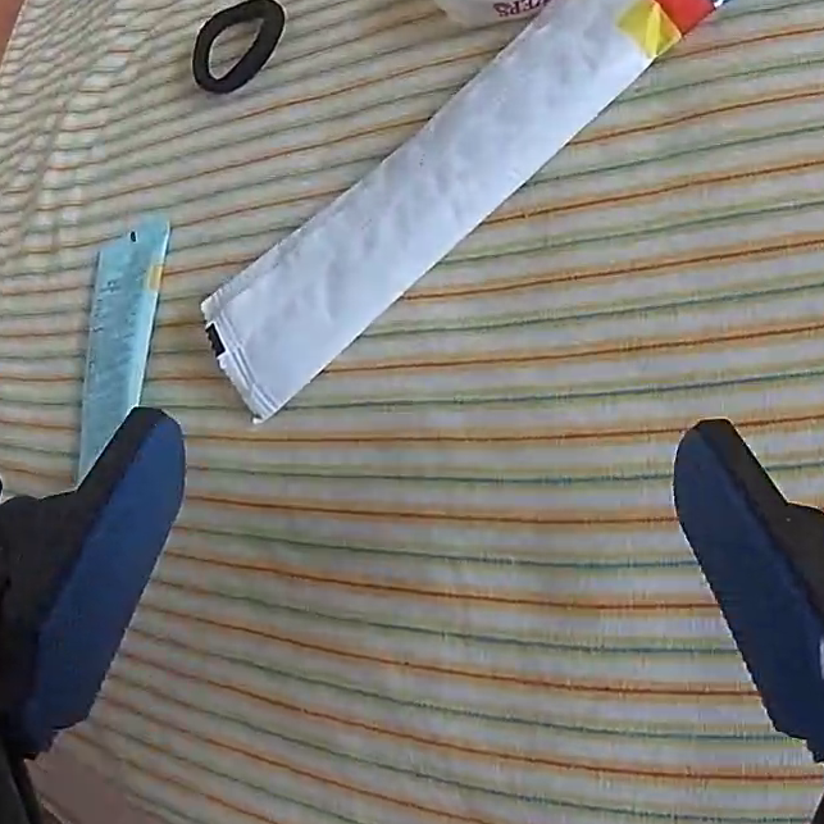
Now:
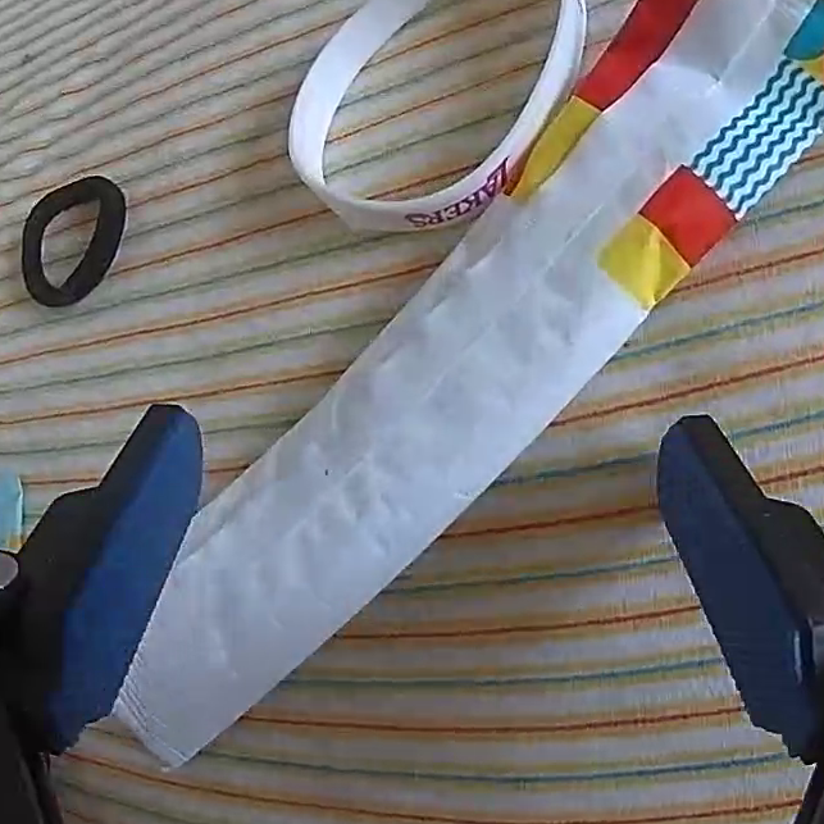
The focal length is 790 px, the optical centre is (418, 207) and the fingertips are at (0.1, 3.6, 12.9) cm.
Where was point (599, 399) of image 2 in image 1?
[615, 124]
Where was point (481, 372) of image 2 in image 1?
[534, 90]
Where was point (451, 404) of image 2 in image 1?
[512, 111]
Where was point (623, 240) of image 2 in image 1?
[635, 10]
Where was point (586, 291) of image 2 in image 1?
[608, 39]
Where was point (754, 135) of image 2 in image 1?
out of view
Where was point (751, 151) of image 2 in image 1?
out of view
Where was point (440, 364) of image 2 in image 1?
[507, 87]
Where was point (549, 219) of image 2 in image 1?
[589, 1]
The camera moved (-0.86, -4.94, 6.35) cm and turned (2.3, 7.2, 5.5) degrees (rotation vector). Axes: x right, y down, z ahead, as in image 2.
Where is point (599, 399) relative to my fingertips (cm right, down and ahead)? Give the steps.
Same point in image 1: (615, 124)
Lens distortion: small
Without the rotation = (615, 124) rotated by (-2.3, -7.2, -5.5) degrees = (505, 144)
Parallax in y = 144 − 399 = -255 px
Pixels from centre = 144 − 207 = -63 px
Depth = (focal length × move down − pixels from centre × move ahead) / parallax = (790 × (-4.94) − (-63) × 6.35) / (-255) = (-3902.6 − (-400.05)) / (-255) = -3502.55 / (-255) = 13.7 cm
Right of the camera ≈ 3.3 cm
Down from the camera ≈ 3.5 cm
Offset = (right, down, depth) − fingertips = (3.3, 3.5, 13.7) − (0.1, 3.6, 12.9) = (3.2, -0.1, 0.8) cm
Would closing now pinch that exact spot? maybe
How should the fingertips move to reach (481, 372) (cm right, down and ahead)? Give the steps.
Same point in image 1: (534, 90)
Lens distortion: small
Without the rotation = (534, 90) rotated by (-2.3, -7.2, -5.5) degrees = (424, 118)
Parallax in y = 118 − 372 = -254 px
Pixels from centre = 118 − 207 = -89 px
Depth = (focal length × move down − pixels from centre × move ahead) / parallax = (790 × (-4.94) − (-89) × 6.35) / (-254) = (-3902.6 − (-565.15)) / (-254) = -3337.45 / (-254) = 13.1 cm
Right of the camera = (x − centre x) × depth / focal length = (481 − 418) × 13.1 / 790 = 1.0 cm
Down from the camera = (y − centre y) × depth / focal length = (372 − 207) × 13.1 / 790 = 2.7 cm
Offset = (right, down, depth) − fingertips = (1.0, 2.7, 13.1) − (0.1, 3.6, 12.9) = (0.9, -0.9, 0.2) cm
Would closing now pinch that exact spot? yes
